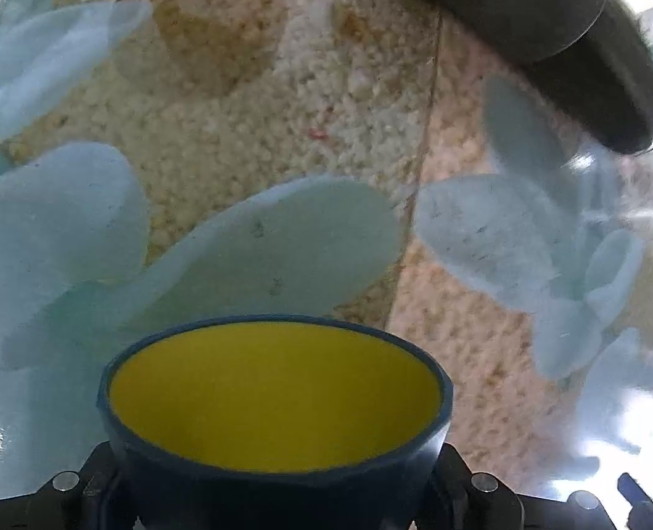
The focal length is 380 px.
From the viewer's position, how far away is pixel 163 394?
0.276 ft

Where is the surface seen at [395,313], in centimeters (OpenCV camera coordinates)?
(2.3, 1.6, 12.4)

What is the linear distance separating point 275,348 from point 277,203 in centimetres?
4.2

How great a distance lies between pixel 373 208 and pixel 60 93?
0.108 metres

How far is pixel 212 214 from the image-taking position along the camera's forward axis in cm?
10.5

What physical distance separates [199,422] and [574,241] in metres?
0.180

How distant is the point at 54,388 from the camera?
0.289 ft

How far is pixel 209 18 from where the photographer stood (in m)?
0.104

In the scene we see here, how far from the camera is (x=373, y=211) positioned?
0.121 meters

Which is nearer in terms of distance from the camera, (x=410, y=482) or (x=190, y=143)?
(x=410, y=482)

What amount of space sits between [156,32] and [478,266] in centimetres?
14.0

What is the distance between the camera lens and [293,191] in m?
0.113

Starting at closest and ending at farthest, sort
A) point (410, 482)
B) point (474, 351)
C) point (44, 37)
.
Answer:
point (410, 482) < point (44, 37) < point (474, 351)

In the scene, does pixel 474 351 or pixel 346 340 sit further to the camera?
pixel 474 351

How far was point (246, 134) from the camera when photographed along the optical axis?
0.355ft

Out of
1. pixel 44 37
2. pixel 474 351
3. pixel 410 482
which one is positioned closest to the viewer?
pixel 410 482

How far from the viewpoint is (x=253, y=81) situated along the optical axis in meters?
0.109

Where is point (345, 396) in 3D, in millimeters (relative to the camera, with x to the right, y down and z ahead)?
(6, 36, 101)

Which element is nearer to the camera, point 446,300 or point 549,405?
point 446,300

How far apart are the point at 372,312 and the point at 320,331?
26 millimetres

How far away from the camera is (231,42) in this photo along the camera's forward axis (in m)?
0.106

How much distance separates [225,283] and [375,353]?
0.047m

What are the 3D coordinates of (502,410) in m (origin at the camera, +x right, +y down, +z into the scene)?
(0.078, 0.060, 0.143)
